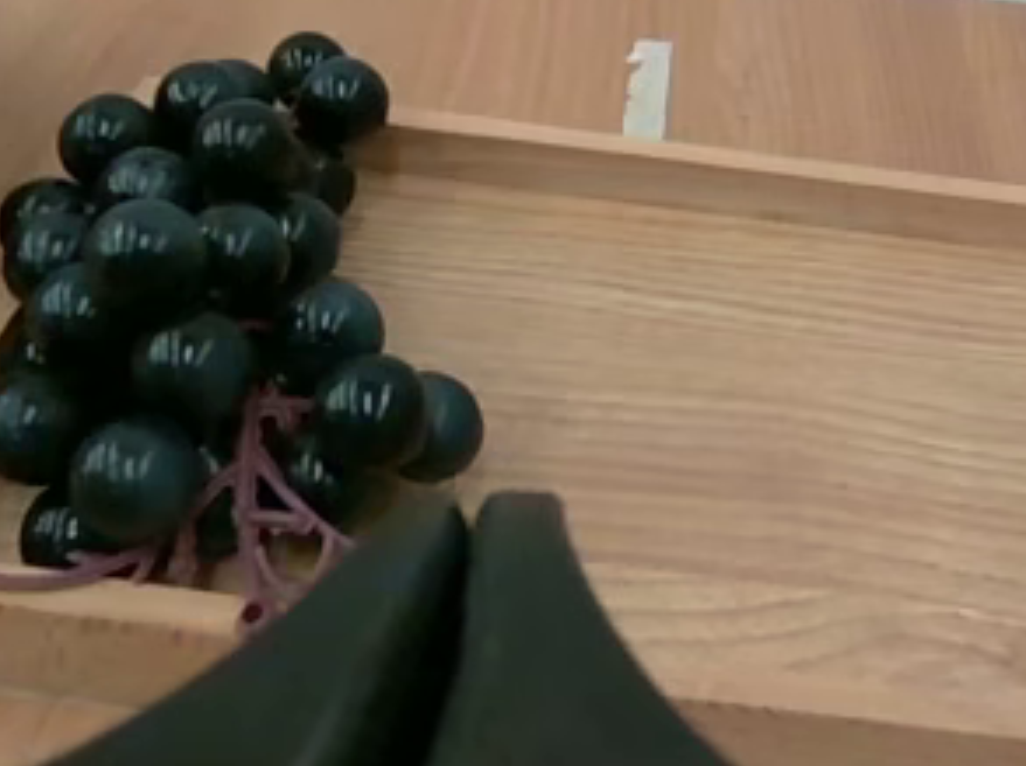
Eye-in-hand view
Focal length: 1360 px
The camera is 9 inches above the tabletop.
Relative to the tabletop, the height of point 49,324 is 2 inches.
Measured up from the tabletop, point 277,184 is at 2 inches.
